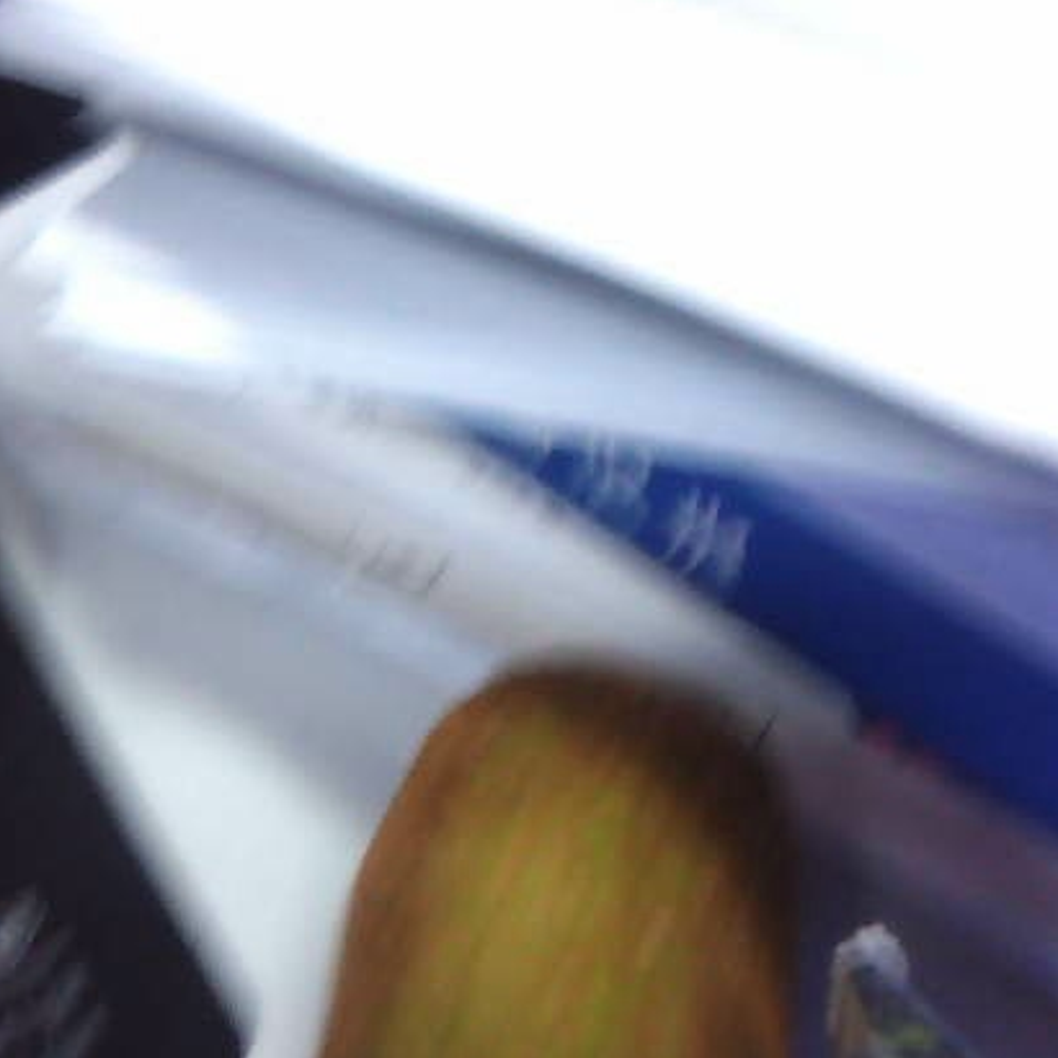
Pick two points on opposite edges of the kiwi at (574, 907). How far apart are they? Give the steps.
Real span ≈ 5.1 cm
Endpoints: (352, 907), (793, 907)
Apparent span = 793 - 352 = 441 px
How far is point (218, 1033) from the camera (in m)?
0.17
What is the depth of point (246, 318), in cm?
16.2
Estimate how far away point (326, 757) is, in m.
0.21
